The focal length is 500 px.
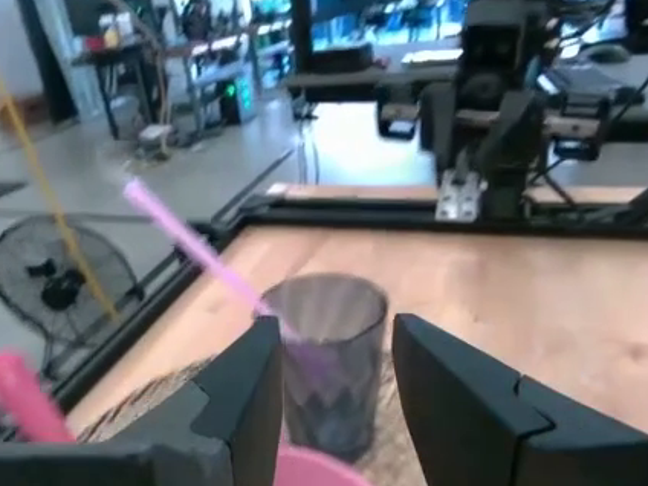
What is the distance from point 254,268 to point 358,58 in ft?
2.108

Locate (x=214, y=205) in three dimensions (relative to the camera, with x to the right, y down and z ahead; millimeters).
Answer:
(-716, -244, 3187)

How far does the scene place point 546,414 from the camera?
65 millimetres

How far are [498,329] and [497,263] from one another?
12.7cm

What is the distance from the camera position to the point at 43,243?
1603 millimetres

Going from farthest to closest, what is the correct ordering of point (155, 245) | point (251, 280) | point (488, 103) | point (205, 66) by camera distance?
point (205, 66), point (155, 245), point (251, 280), point (488, 103)

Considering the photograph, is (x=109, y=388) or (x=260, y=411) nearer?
(x=260, y=411)

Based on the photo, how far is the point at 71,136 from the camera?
5.134 metres

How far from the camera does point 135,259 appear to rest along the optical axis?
258.5 centimetres

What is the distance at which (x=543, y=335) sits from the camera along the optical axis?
1.538ft

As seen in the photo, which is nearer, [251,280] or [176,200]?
[251,280]

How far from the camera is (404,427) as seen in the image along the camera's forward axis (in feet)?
1.236

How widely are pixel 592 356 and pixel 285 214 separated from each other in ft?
1.433

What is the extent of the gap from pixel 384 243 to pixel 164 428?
60.7 centimetres

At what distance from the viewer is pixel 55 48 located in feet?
16.366

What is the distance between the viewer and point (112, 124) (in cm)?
458.2

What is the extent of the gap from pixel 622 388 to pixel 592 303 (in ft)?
0.396

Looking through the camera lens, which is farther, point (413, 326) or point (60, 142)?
point (60, 142)

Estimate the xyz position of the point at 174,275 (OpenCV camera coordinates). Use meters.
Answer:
(-0.184, 0.040, 0.598)

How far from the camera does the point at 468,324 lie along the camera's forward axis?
0.491m

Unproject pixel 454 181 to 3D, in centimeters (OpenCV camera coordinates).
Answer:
(18.9, -9.1, 74.0)

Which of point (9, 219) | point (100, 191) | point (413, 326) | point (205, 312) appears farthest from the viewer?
point (100, 191)

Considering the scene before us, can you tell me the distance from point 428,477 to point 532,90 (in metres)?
0.359
